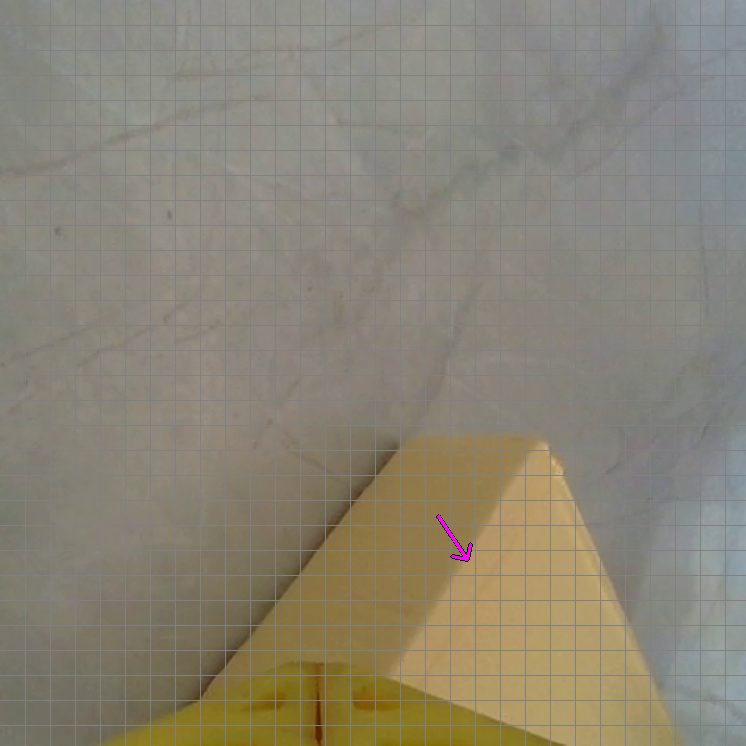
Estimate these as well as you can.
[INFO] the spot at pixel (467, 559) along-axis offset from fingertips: 37 mm.
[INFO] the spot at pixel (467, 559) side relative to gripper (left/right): Right.
